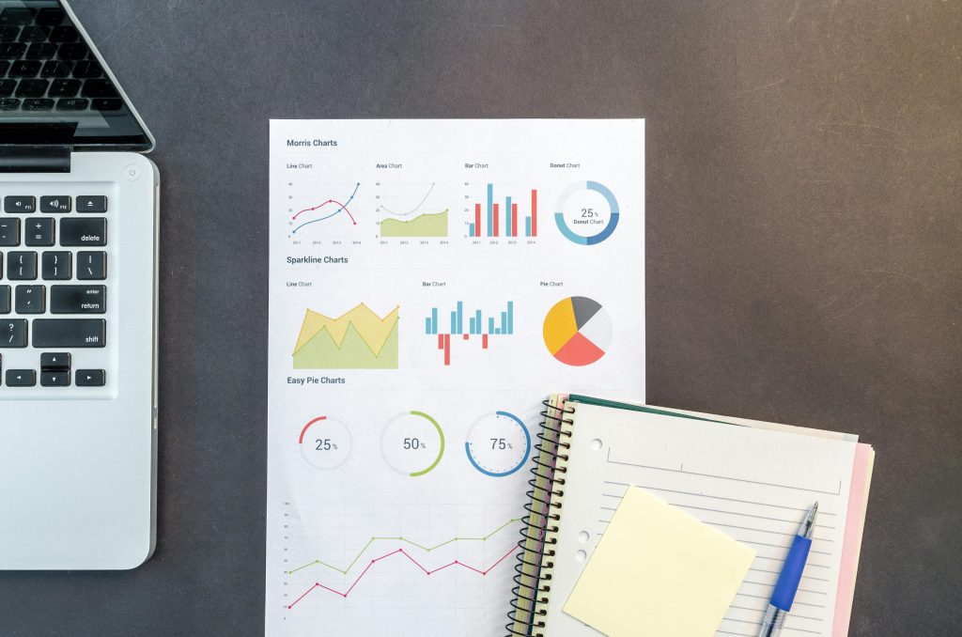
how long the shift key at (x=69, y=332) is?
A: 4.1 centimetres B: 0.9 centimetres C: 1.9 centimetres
A

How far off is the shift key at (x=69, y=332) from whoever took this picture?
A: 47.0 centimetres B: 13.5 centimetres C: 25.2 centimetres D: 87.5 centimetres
A

